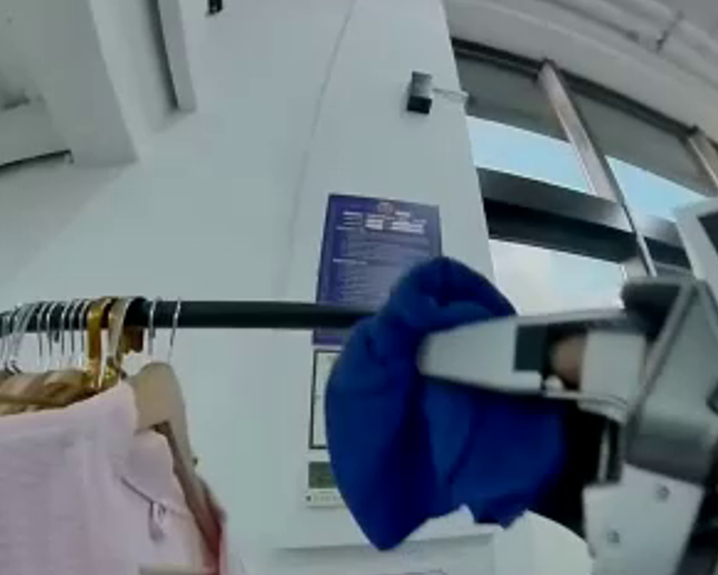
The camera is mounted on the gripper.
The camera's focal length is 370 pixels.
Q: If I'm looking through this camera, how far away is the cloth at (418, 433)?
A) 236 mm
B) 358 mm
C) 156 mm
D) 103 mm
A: C)
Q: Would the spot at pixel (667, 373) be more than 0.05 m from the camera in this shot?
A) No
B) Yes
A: B)
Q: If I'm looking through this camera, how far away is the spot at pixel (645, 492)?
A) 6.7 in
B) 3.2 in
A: B)
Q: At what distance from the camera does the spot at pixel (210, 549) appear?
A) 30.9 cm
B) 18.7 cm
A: A)
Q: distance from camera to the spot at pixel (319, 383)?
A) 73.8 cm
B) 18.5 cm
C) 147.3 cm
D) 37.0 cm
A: A)
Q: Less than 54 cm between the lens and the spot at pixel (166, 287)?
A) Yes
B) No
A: B)
